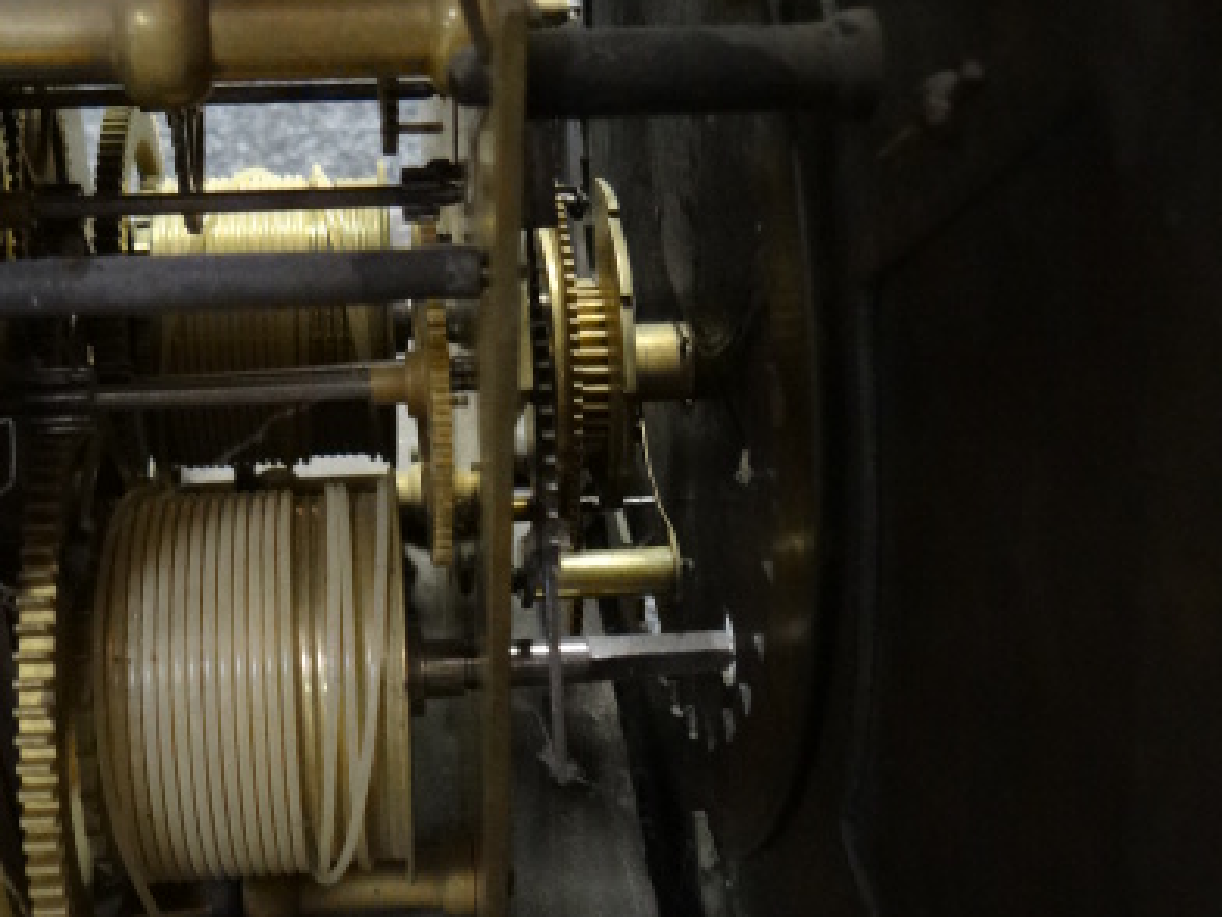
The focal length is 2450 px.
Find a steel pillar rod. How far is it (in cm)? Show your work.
Location: (693, 67)
Edge pixels: (453, 76), (883, 60)
Size in pixels = √((883 − 453)² + (76 − 60)²) = 430 px
True size ≈ 4.0 cm
Depth = focal length × true size / size in pixels = 2450 × 4.0 / 430 = 22.8 cm
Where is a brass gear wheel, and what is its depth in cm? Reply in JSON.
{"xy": [60, 740], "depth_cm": 27.4}
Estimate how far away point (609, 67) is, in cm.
23.1
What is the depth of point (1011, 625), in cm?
21.1
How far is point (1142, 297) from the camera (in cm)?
18.9
